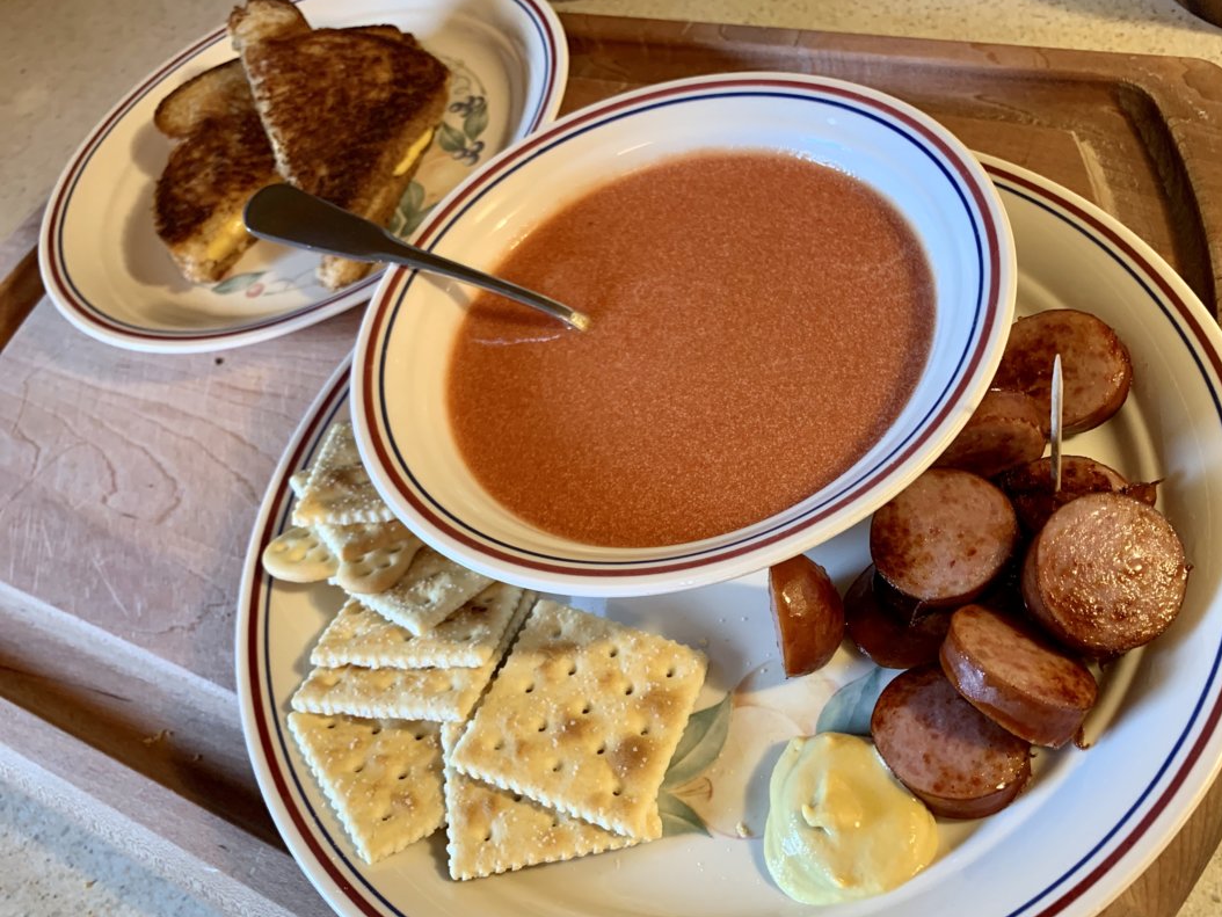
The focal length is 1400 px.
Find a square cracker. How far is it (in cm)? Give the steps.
Position in the image: (584, 719)
Edge pixels: (453, 766), (704, 671)
Span in pixels = sqrt((704 - 453)^2 + (766 - 671)^2) = 268 px
Actual span ≈ 6.3 cm
Depth = focal length * actual span / span in pixels = 1400 * 6.3 / 268 = 32.9 cm
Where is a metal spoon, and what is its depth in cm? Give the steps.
Position in the image: (370, 244)
Edge pixels: (248, 202), (587, 318)
Span in pixels = sqrt((587 - 248)^2 + (318 - 202)^2) = 358 px
Actual span ≈ 9.9 cm
Depth = focal length * actual span / span in pixels = 1400 * 9.9 / 358 = 38.7 cm
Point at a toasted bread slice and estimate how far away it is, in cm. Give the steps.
Position in the image: (340, 108)
Edge pixels: (278, 0), (392, 211)
Span in pixels = sqrt((392 - 278)^2 + (211 - 0)^2) = 240 px
Actual span ≈ 8.3 cm
Depth = focal length * actual span / span in pixels = 1400 * 8.3 / 240 = 48.4 cm
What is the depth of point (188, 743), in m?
0.367
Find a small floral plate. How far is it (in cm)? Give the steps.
Position in the image: (273, 276)
Edge pixels: (56, 301), (548, 9)
Span in pixels = sqrt((548 - 56)^2 + (301 - 9)^2) = 572 px
Actual span ≈ 19.9 cm
Depth = focal length * actual span / span in pixels = 1400 * 19.9 / 572 = 48.7 cm
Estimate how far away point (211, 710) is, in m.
0.371
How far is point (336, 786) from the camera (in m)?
0.328
